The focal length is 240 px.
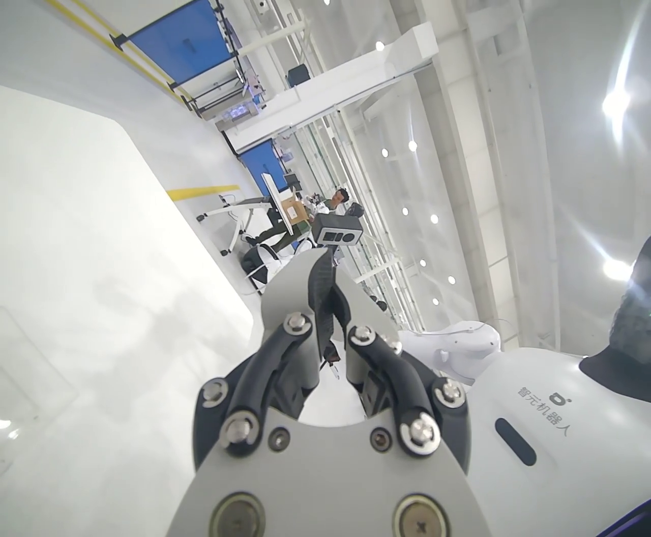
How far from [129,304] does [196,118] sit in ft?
15.38

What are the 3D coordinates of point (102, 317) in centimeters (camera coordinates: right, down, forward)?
(-28.1, 6.0, 28.5)

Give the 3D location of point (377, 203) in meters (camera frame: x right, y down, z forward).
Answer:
(1.134, -1.607, 6.007)

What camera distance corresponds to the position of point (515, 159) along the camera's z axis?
3.28 metres

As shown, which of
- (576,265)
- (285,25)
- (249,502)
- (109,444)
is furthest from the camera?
(285,25)

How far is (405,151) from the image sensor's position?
4.91 m

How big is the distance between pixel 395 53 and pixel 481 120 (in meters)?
1.65

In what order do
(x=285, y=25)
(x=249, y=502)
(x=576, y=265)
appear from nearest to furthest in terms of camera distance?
(x=249, y=502)
(x=576, y=265)
(x=285, y=25)

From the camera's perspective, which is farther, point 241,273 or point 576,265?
point 576,265

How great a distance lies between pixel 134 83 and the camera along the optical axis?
7.046 feet

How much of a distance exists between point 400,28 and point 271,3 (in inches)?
93.15

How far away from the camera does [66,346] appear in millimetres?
231

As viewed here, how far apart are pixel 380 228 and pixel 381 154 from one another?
1722mm

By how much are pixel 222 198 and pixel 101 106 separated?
5.157 feet

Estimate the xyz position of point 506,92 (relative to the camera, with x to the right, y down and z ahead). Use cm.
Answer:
(223.6, -226.5, 292.6)

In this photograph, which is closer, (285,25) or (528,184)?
(528,184)

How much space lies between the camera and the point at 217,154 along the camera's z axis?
12.886 ft

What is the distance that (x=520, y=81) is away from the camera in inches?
105.54

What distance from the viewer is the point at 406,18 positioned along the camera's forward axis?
3518mm

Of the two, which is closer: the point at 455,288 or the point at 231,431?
the point at 231,431

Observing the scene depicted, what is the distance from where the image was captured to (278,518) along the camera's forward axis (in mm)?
44

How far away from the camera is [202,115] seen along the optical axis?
3.86 metres

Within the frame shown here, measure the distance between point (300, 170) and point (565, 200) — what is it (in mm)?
4894
